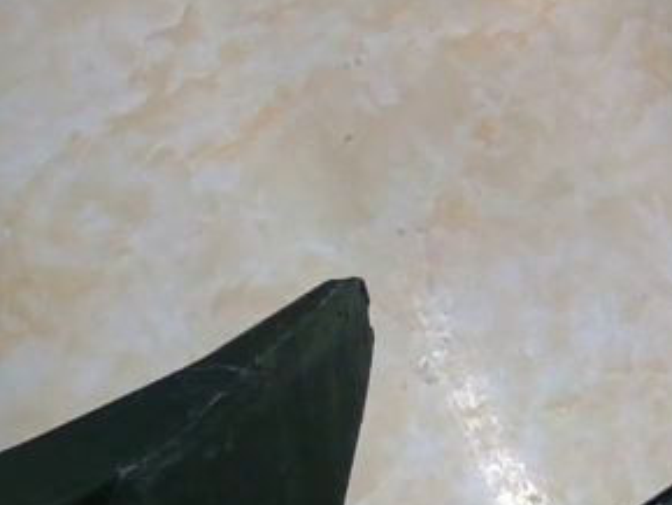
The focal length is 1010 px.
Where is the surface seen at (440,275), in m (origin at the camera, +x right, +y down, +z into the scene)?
(0.052, 0.011, 0.501)

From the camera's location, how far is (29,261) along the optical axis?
1.504ft

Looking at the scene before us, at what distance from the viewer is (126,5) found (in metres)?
0.49

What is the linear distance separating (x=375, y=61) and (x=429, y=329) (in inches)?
5.42

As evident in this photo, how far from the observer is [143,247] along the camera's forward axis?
47.0cm

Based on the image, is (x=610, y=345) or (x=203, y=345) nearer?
(x=203, y=345)

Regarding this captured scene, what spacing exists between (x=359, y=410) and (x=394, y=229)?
0.35 meters

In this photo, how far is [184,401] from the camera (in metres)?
0.10

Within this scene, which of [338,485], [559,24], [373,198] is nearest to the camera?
[338,485]

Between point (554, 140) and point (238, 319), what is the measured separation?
0.19 meters

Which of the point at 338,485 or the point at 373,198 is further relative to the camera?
the point at 373,198

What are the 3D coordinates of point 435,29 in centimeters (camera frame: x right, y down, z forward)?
(5.2, -11.8, 52.8)

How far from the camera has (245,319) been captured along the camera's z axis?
1.557ft

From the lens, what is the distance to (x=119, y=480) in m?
0.09

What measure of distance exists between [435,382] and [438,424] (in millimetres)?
20

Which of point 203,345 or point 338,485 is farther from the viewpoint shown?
point 203,345

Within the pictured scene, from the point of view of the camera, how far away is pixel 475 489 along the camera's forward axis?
0.48 metres

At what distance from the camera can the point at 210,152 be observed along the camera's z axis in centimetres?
48.6

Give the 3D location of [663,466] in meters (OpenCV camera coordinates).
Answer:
(0.169, 0.113, 0.508)

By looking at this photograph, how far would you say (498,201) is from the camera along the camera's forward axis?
1.694 ft

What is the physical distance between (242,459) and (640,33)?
513mm

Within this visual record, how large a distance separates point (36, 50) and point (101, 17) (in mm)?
31

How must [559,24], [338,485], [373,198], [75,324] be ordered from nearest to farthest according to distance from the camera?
[338,485] < [75,324] < [373,198] < [559,24]
